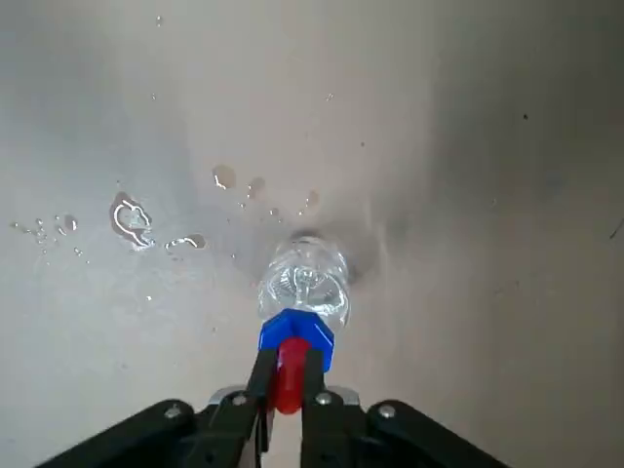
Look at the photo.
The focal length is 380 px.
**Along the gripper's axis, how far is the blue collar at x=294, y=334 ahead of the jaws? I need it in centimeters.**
about 1.5 cm

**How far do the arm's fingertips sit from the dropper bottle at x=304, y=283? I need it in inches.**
about 2.6 in

